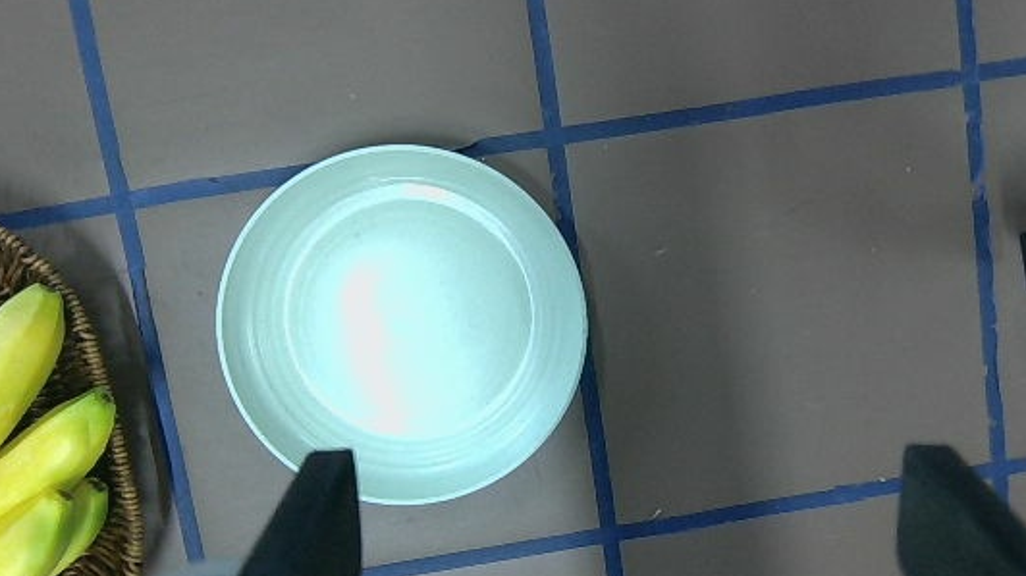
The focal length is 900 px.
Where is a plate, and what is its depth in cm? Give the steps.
Pixel: (404, 303)
Edges: (234, 247), (571, 397)
Size in pixels = sqrt((571 - 234)^2 + (397 - 247)^2) = 369 px
Actual size ≈ 19.6 cm
Distance = focal length * actual size / size in pixels = 900 * 19.6 / 369 = 47.8 cm
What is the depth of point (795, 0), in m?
0.495
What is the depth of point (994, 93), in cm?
51.0
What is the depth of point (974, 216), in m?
0.520
